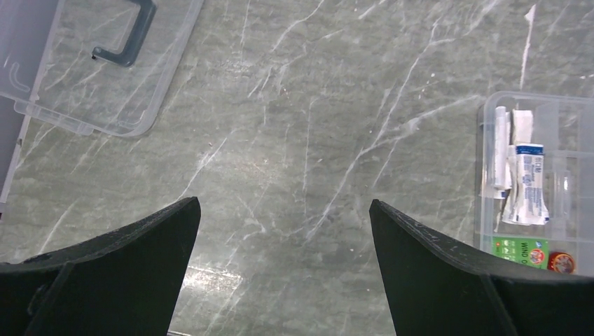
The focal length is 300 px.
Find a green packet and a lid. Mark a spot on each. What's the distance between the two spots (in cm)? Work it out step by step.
Green packet: at (525, 251), depth ~ 30.0 cm
Lid: at (110, 42), depth ~ 31.7 cm
Difference across the image ~ 47.9 cm
Depth difference = 31.7 - 30.0 = 1.7 cm
Straight-line distance = sqrt(difference across the image**2 + depth difference**2) = sqrt(47.9**2 + 1.7**2) = 47.9 cm
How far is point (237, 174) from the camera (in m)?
0.31
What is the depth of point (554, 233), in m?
0.32
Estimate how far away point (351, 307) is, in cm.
30.9
